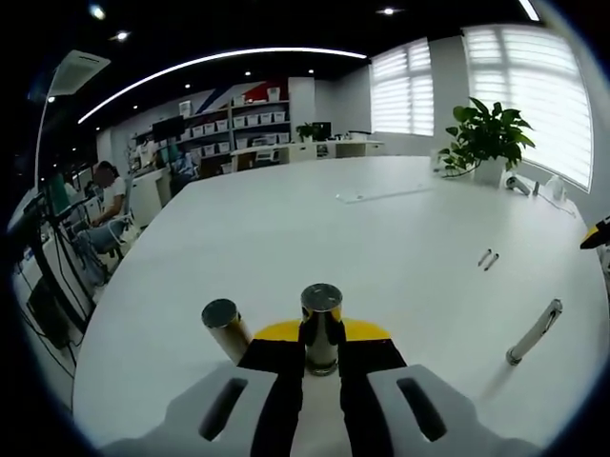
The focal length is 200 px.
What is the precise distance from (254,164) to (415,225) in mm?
4490

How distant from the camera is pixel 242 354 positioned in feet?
0.30

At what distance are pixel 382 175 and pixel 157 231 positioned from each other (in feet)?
2.06

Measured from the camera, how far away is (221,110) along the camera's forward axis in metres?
3.78

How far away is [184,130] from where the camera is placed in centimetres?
260.2

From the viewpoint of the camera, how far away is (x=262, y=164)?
420.6cm

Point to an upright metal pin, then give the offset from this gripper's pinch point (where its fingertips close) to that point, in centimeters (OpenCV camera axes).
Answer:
(322, 303), offset (-0.1, -2.4, -2.0)

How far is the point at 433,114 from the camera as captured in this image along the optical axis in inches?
90.22

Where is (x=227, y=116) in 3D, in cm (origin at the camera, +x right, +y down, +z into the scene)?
(-215.4, -278.3, 390.5)

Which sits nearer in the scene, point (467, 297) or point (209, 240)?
point (467, 297)

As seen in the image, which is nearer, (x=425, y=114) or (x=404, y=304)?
(x=404, y=304)

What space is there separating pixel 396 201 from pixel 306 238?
0.736ft

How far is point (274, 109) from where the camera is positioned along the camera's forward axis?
4.26m

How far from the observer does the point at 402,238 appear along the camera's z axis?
0.26 metres

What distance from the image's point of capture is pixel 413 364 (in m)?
0.11

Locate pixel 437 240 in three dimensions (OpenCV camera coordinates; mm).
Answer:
(169, 10, 248)

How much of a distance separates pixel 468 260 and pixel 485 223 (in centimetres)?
16.6

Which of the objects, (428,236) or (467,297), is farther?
(428,236)
